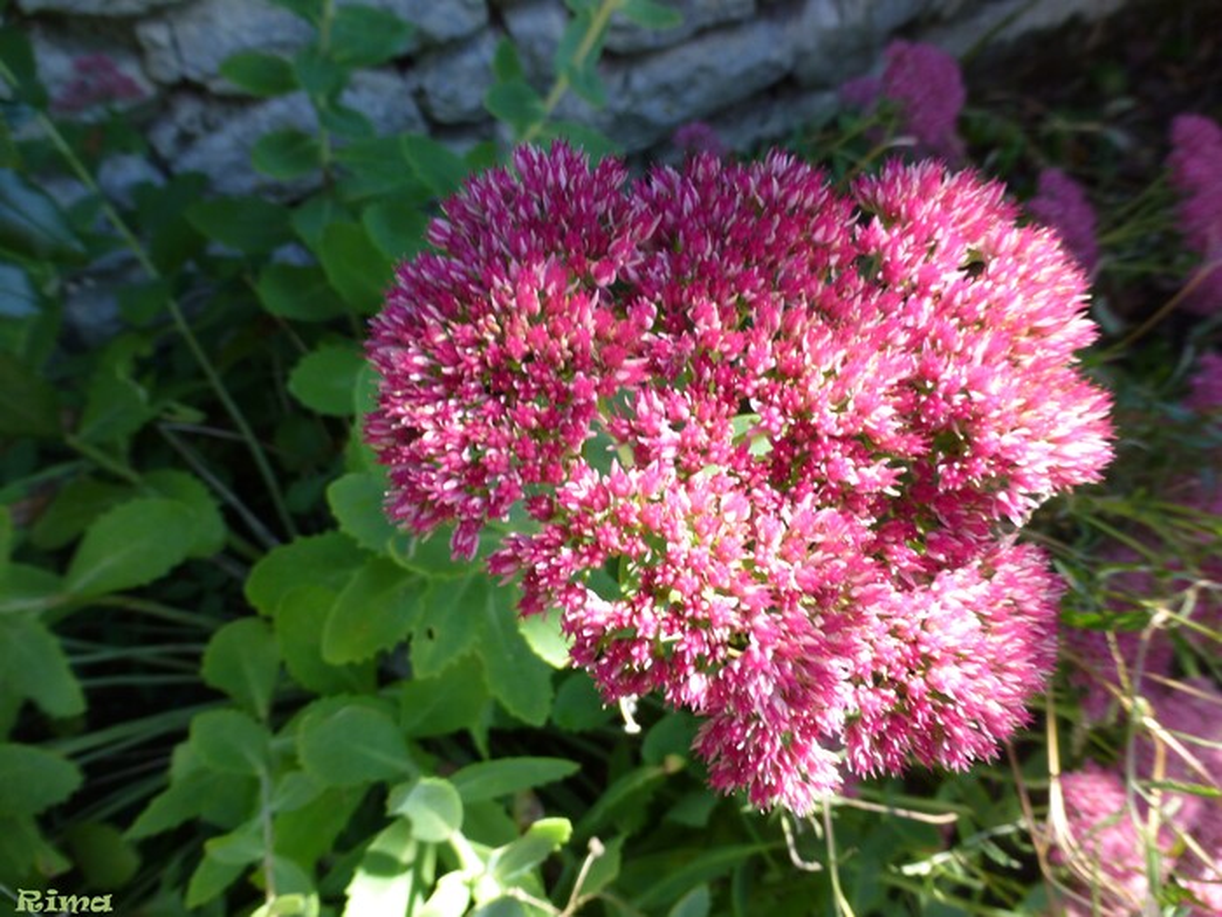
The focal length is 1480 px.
<question>How far off is the green leaf at pixel (512, 661) from whoever took this picture?
(A) 6.2 cm (B) 37.3 cm (C) 11.2 cm (D) 20.5 cm</question>
<answer>B</answer>
